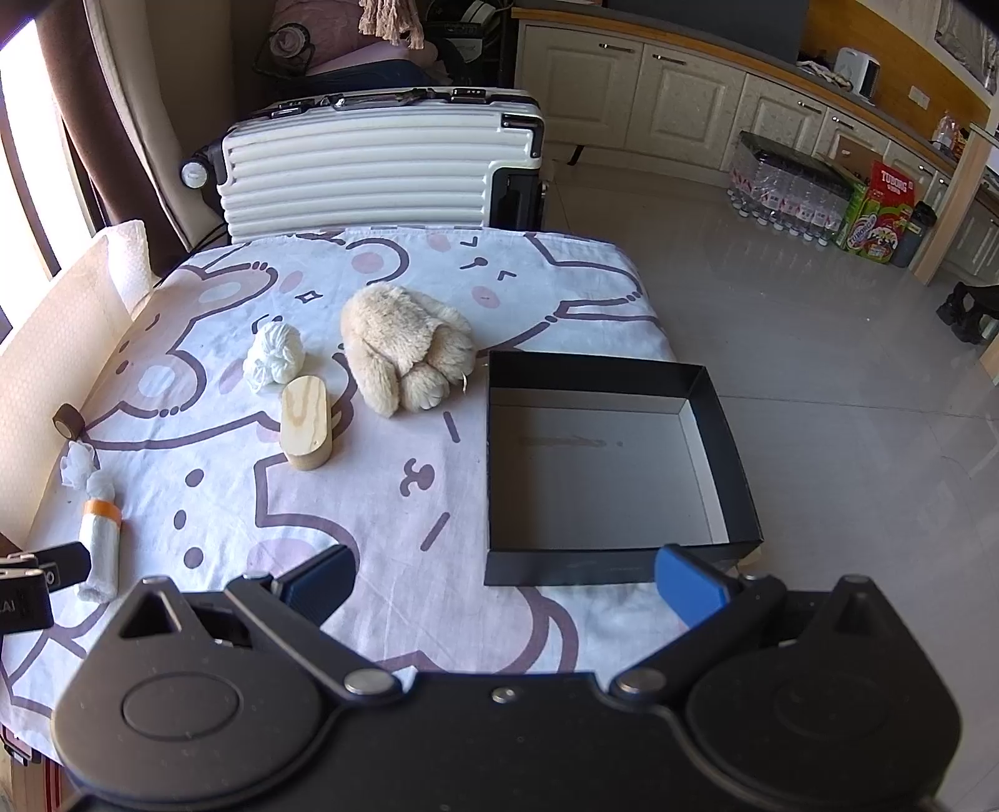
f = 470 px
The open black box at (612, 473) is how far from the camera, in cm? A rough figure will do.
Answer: 40 cm.
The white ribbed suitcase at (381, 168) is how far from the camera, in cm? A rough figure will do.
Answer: 56 cm.
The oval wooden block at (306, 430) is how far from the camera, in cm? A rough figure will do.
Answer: 38 cm.
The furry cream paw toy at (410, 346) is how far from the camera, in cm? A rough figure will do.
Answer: 40 cm.
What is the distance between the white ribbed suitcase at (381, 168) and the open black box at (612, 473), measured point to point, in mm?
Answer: Best guess: 509 mm.
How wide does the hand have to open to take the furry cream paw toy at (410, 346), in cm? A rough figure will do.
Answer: I'd estimate 12 cm.
